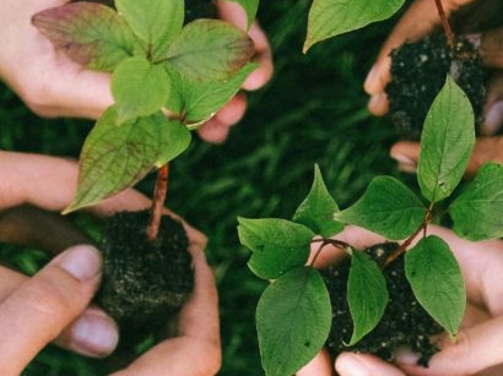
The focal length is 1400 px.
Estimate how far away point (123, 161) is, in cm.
49.9
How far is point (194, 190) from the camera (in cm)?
81.5
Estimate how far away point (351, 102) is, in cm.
83.0
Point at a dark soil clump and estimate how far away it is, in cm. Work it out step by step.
Pixel: (393, 320)
Edges: (322, 271), (434, 353)
Span in pixels = sqrt((434 - 322)**2 + (353 - 271)**2) = 139 px
True span ~ 6.4 cm
Depth = focal length * true span / span in pixels = 1400 * 6.4 / 139 = 64.5 cm
